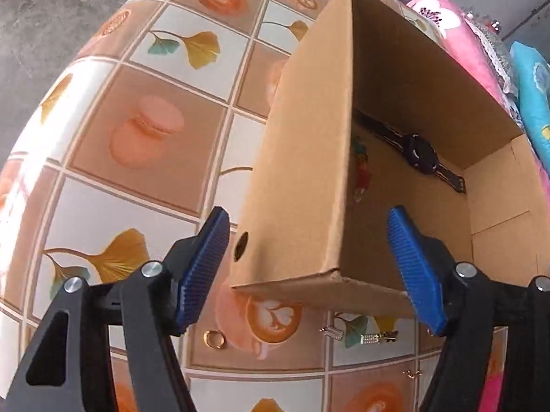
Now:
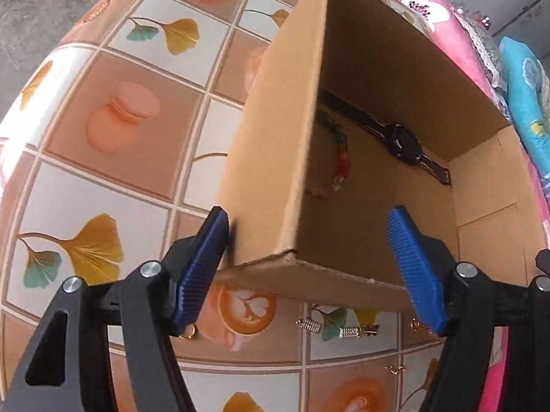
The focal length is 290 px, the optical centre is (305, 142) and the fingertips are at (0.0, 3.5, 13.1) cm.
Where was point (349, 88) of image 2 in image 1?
[364, 98]
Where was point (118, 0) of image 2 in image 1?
[136, 12]
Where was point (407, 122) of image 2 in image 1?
[421, 130]
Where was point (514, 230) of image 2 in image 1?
[527, 237]
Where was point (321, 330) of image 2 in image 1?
[343, 338]
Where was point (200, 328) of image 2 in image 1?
[229, 338]
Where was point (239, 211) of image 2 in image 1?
[269, 224]
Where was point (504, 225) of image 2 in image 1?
[517, 232]
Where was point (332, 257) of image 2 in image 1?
[353, 267]
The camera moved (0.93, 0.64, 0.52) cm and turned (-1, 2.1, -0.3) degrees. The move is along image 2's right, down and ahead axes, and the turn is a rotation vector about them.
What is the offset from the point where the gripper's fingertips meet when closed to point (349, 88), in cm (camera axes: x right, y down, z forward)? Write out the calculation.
Same point in image 1: (364, 98)
Lens distortion: small
With the camera's turn undone = (364, 98) rotated by (1, -2.1, 0.3) degrees = (353, 93)
Parallax in y = 93 - 88 = 5 px, too small to triangulate
Depth ~ 29.5 cm
Right of the camera ~ 4.6 cm
Down from the camera ~ -5.6 cm
Offset = (right, down, depth) - fingertips = (4.6, -5.6, 29.5) - (0.0, 3.5, 13.1) = (4.6, -9.1, 16.4) cm
Between the fingers? no
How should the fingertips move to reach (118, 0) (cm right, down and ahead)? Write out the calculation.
Same point in image 1: (136, 12)
Lens distortion: too large to triangulate
Depth ~ 20.9 cm
Right of the camera ~ -17.7 cm
Down from the camera ~ -13.5 cm
Offset = (right, down, depth) - fingertips = (-17.7, -13.5, 20.9) - (0.0, 3.5, 13.1) = (-17.7, -17.0, 7.8) cm
Between the fingers? no
